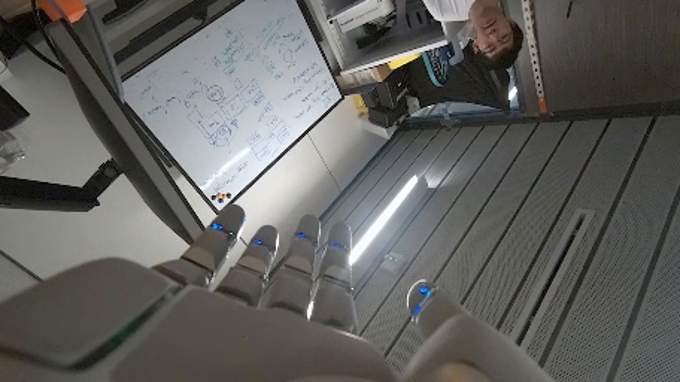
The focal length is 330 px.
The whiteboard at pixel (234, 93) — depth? 73.0 in.
